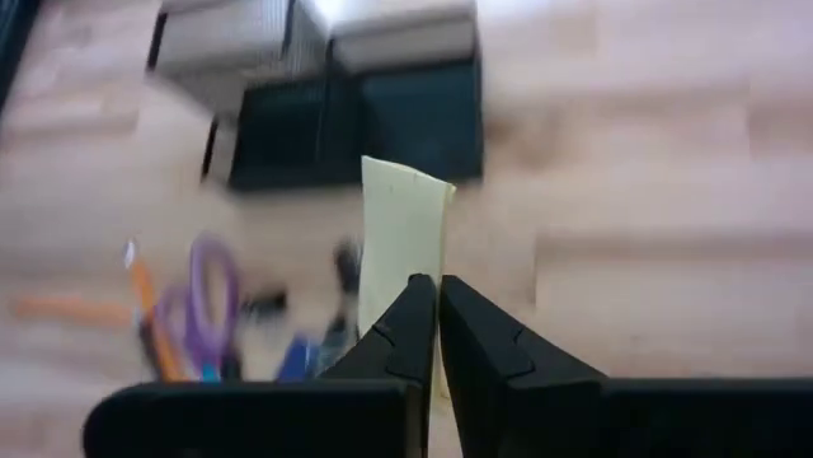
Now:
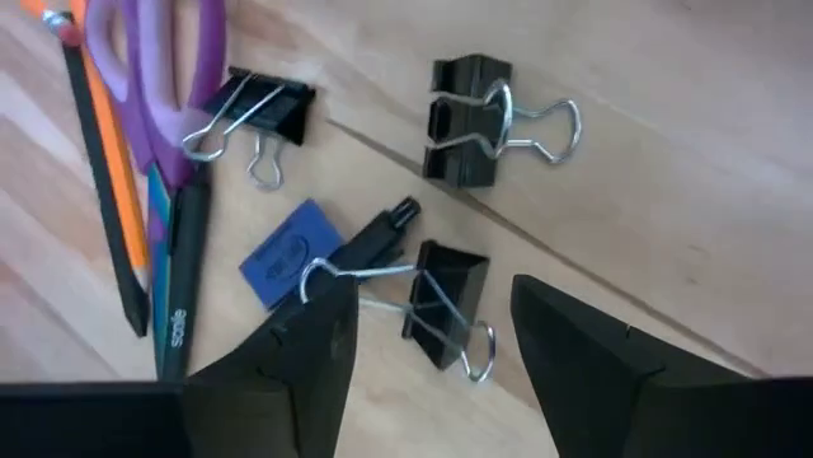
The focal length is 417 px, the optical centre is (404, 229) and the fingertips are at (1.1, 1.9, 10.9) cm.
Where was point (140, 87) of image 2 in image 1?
[194, 323]
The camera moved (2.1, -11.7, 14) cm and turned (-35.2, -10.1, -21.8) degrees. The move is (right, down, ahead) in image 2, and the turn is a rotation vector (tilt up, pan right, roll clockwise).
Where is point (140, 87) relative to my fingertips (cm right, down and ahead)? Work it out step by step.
In image 1: (194, 323)
Lens distortion: small
Without the rotation = (194, 323) rotated by (35.2, 10.1, 21.8) degrees = (293, -13)
Parallax in x = 293 - 140 = 153 px
Pixels from centre = 293 - 404 = -111 px
Depth = (focal length * move right - pixels from centre * move ahead) / parallax = (417 * 2.1 - (-111) * 14) / 153 = (875.7 - (-1554)) / 153 = 2429.7 / 153 = 15.9 cm
Right of the camera: about -10.2 cm
Down from the camera: about -5.5 cm
Offset = (right, down, depth) - fingertips = (-10.2, -5.5, 15.9) - (1.1, 1.9, 10.9) = (-11.3, -7.4, 5.0) cm
Between the fingers? no
